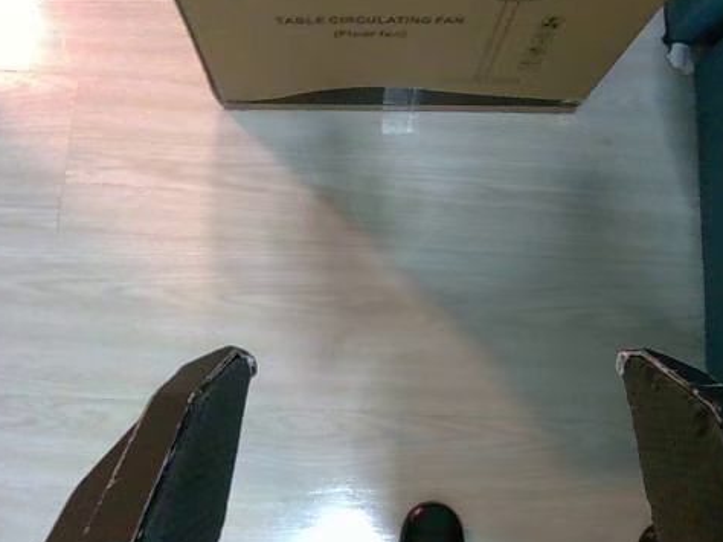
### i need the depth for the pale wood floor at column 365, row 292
around 682 millimetres

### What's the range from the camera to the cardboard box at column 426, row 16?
around 528 millimetres

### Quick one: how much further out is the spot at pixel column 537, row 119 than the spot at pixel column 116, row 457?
around 669 millimetres

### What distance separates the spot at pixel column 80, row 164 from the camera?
around 723 millimetres

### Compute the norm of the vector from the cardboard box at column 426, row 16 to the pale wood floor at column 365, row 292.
around 286 millimetres

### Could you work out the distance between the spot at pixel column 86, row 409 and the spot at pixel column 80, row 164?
around 275 millimetres

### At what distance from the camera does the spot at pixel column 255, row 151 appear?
around 729 millimetres

